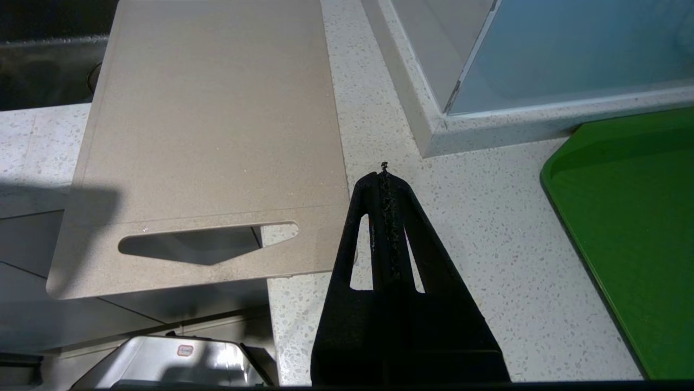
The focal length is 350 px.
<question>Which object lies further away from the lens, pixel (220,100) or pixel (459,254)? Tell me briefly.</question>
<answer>The farther one is pixel (220,100).</answer>
